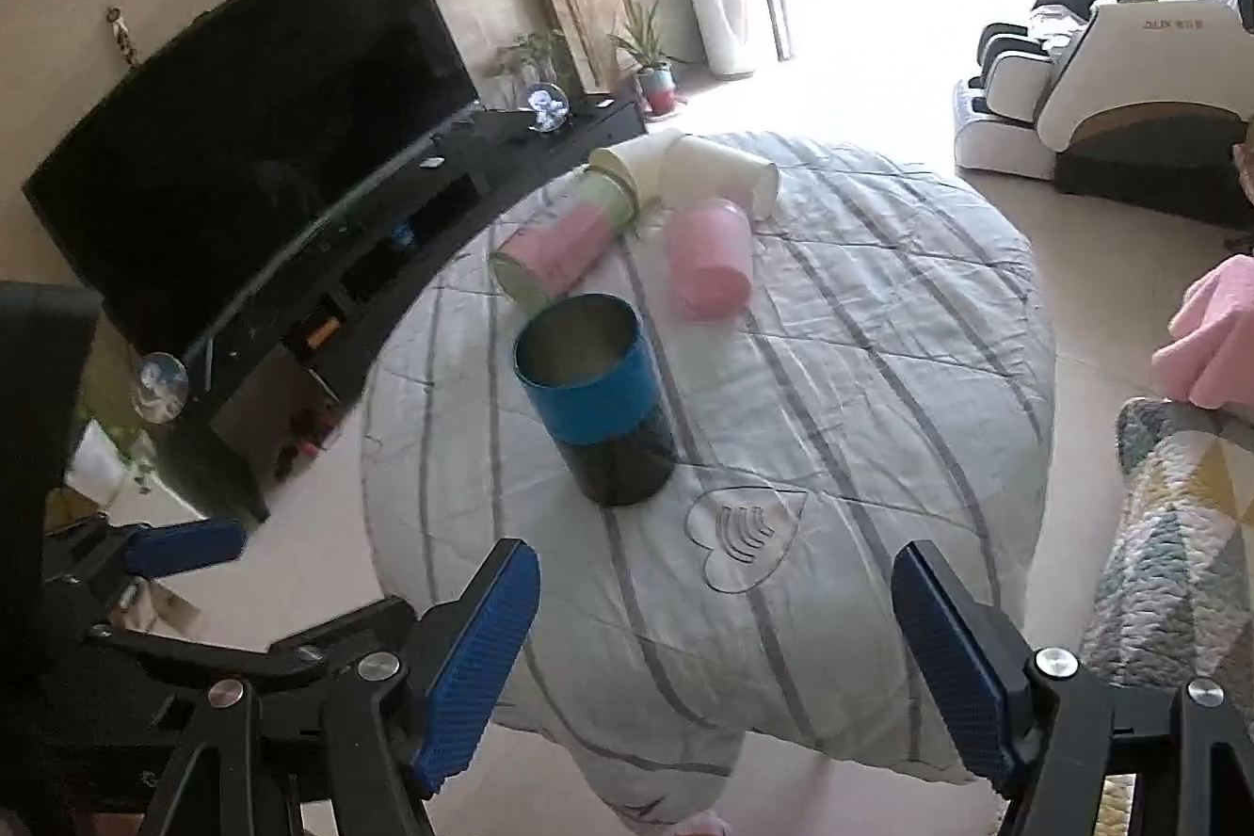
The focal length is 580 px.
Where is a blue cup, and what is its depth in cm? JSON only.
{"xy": [610, 454], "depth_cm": 29.6}
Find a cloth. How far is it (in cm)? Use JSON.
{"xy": [876, 398], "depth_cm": 34.3}
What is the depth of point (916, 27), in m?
2.451
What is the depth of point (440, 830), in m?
0.799
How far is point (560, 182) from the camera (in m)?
0.624
